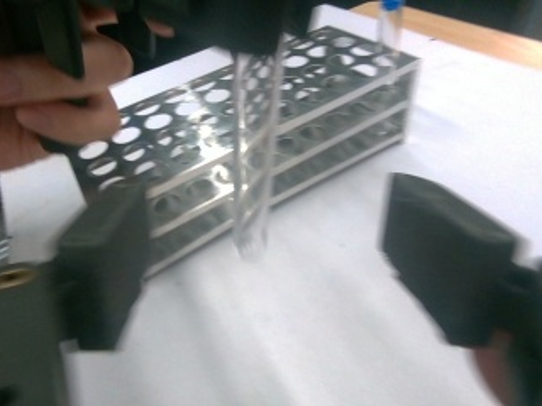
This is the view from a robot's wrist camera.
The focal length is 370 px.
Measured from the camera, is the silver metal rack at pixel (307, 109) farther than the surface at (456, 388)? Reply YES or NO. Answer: YES
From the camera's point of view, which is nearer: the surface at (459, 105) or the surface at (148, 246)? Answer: surface at (148, 246)
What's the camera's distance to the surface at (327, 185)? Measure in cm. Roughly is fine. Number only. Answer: 29
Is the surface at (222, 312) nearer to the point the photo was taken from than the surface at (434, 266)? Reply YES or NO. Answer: NO
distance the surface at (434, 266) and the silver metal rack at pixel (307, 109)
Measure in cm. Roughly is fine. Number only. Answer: 17
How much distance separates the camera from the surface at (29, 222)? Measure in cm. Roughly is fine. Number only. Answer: 30
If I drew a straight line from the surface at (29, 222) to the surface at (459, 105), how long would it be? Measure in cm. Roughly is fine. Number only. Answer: 39
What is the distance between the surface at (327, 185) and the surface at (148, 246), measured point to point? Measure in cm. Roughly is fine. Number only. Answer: 21
